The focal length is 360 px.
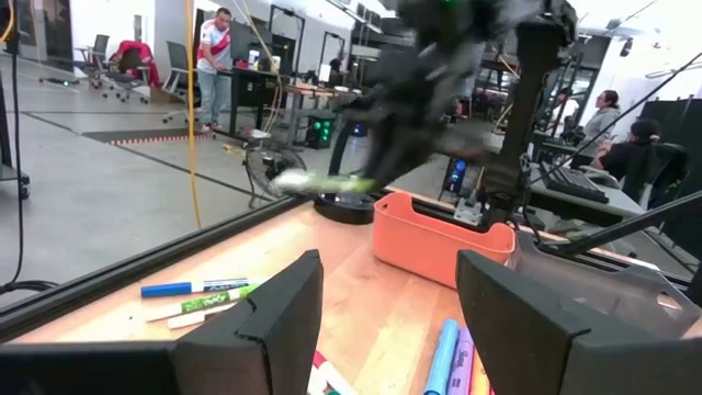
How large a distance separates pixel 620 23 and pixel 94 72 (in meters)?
7.589

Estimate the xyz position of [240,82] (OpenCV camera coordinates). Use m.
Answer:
(-1.472, -1.539, 4.606)

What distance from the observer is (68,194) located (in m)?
2.431

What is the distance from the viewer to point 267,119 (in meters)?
5.064

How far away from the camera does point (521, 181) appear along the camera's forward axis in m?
0.679

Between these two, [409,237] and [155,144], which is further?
[155,144]

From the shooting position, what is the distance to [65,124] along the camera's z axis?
3.956m

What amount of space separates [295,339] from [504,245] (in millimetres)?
538

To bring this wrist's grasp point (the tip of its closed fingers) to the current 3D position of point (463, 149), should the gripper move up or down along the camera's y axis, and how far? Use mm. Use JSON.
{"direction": "up", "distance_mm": 70}

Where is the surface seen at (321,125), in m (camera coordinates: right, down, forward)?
(-0.483, -1.140, 5.370)

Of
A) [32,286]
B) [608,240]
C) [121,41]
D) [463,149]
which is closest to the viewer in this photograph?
[463,149]

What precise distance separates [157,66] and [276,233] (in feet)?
20.208

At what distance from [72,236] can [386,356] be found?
227.5 centimetres

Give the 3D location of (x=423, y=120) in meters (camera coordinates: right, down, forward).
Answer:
(0.071, -0.082, 0.359)

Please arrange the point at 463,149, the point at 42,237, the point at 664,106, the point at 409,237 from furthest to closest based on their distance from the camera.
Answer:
1. the point at 664,106
2. the point at 42,237
3. the point at 409,237
4. the point at 463,149

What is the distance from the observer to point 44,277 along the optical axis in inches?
63.01

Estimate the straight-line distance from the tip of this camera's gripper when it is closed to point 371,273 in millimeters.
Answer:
401

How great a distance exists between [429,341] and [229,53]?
4762 mm

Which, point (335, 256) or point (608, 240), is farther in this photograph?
point (608, 240)

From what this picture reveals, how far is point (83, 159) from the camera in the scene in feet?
10.120

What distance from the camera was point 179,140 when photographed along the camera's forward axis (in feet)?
14.100

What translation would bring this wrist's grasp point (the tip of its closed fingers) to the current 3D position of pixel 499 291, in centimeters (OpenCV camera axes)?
(2.3, 0.1, -3.0)

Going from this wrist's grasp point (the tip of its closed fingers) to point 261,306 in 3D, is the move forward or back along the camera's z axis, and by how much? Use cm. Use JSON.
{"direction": "back", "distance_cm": 3.9}

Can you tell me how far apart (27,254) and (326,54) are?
4.423 metres

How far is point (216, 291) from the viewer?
39.1cm

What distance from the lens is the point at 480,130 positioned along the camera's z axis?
1.111 feet

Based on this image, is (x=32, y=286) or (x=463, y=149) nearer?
(x=463, y=149)
